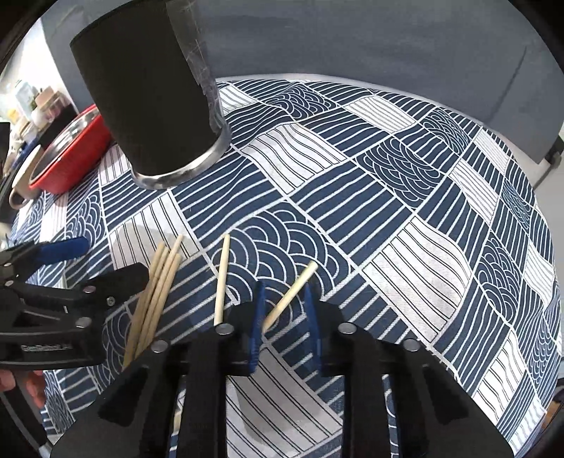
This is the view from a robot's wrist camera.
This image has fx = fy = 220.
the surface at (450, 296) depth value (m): 0.117
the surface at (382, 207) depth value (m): 0.155
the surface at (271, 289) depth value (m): 0.129
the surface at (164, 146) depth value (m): 0.145
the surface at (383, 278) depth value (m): 0.129
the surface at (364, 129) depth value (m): 0.201
